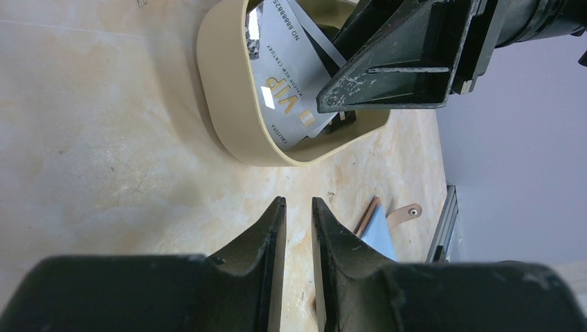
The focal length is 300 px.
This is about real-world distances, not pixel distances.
A straight line from pixel (43, 101) to pixel (169, 165) would be 2in long.
The distance from pixel (272, 226) to pixel (78, 97) is 4in.
The picture puts pixel (43, 101) at a depth of 4in.
The camera sees pixel (169, 165) at a depth of 6in.
